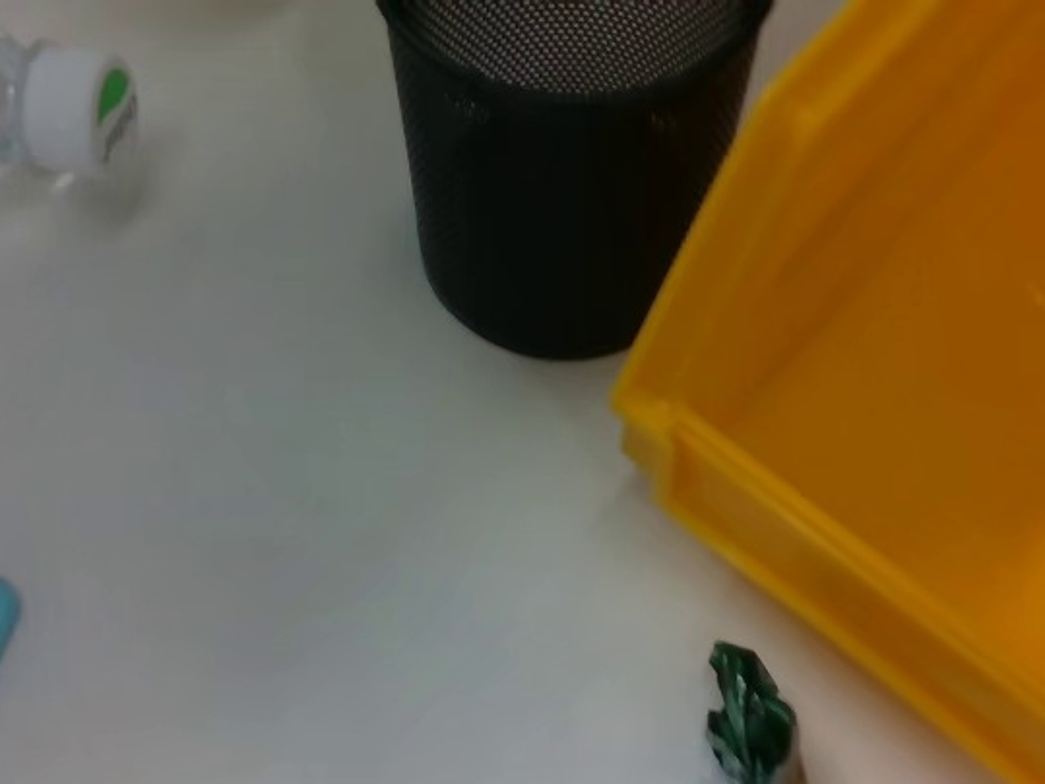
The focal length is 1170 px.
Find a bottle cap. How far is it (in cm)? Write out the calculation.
Position in the image: (80, 98)
Endpoints: (72, 171), (88, 51)
Size in the image = √((88 − 72)² + (171 − 51)²) = 121 px
Physical size ≈ 2.9 cm
Distance from the camera = focal length × physical size / size in the image = 1170 × 2.9 / 121 = 28.0 cm
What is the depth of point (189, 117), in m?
0.342
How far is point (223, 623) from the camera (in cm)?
28.3
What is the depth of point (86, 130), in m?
0.293
